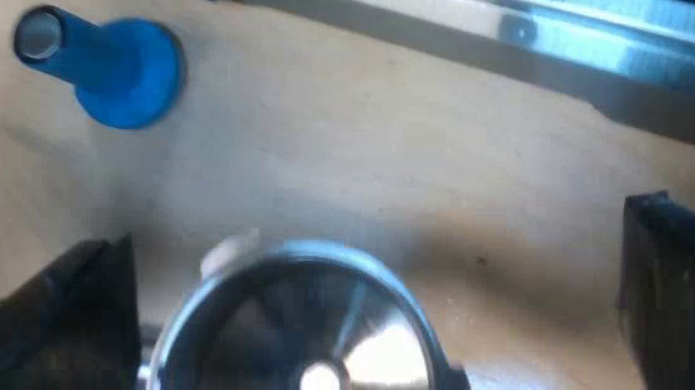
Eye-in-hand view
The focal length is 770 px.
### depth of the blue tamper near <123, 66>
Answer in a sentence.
Relative to the camera, the blue tamper near <123, 66> sits at a depth of 13.0 inches.

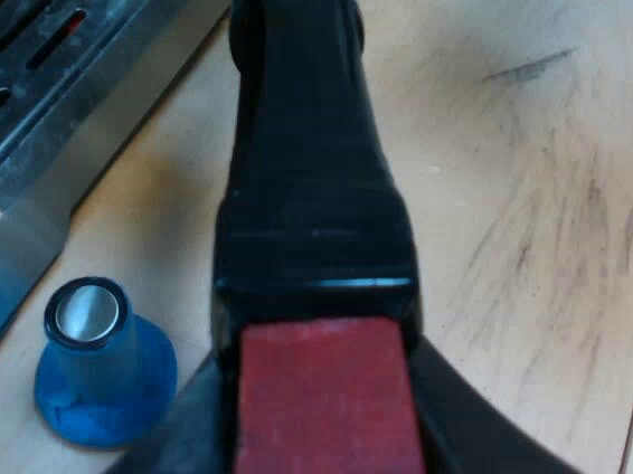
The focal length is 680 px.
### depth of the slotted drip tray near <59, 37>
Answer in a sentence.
Relative to the camera, the slotted drip tray near <59, 37> sits at a depth of 10.8 inches.

